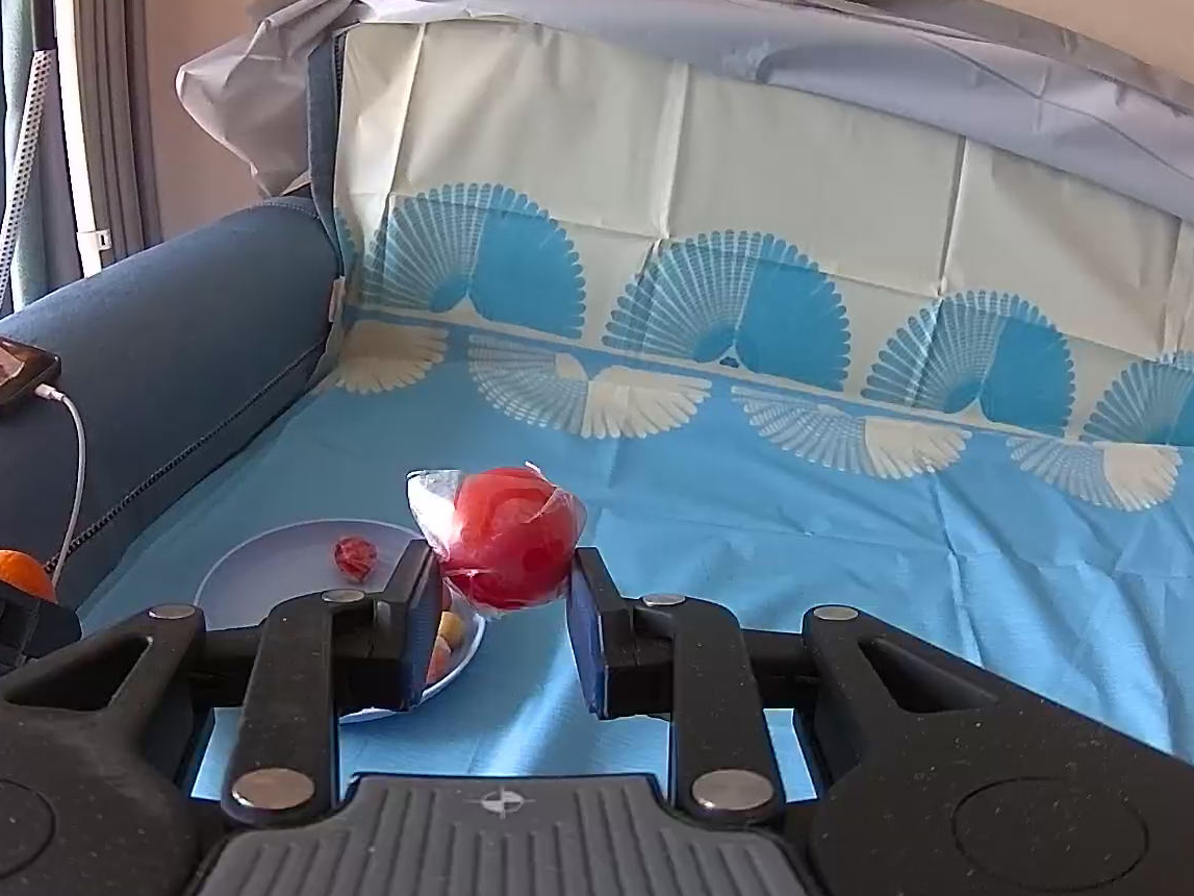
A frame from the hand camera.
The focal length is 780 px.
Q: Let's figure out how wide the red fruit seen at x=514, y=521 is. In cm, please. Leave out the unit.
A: 2.1
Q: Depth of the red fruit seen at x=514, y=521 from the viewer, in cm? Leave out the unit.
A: 13.5
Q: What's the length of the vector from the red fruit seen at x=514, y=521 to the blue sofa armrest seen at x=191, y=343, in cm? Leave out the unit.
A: 59.0
